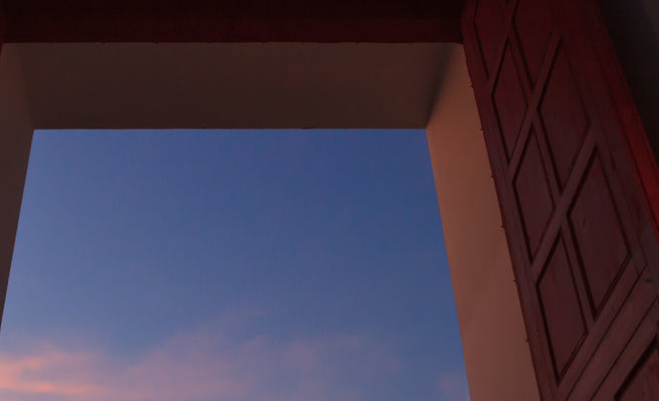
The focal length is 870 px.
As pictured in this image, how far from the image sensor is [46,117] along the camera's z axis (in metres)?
5.04

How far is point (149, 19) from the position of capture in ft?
14.2

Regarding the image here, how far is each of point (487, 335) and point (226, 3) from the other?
2.09 m

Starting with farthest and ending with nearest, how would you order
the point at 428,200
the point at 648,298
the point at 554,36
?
the point at 428,200, the point at 554,36, the point at 648,298

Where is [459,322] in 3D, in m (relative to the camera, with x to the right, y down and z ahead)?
(0.67, 0.63, 4.76)

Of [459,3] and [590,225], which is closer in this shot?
[590,225]

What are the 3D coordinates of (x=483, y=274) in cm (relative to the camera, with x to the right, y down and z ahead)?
(74, 35, 440)

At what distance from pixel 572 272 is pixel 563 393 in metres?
0.42

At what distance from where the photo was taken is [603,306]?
108 inches

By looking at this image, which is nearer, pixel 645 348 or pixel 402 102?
pixel 645 348

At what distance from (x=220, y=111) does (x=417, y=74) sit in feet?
3.86

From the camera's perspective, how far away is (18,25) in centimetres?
425

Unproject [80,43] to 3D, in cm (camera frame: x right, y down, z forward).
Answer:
(-132, -83, 450)

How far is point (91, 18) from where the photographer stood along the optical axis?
430cm

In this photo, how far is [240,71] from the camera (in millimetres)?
4878

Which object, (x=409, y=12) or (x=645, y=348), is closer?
(x=645, y=348)

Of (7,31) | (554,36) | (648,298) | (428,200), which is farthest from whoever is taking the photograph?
(428,200)

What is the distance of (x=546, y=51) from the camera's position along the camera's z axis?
320cm

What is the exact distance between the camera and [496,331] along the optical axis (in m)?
4.23

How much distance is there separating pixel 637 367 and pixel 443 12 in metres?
2.44

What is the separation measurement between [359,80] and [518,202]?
5.80 ft

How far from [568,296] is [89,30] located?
105 inches

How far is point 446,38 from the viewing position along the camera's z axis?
4521 millimetres
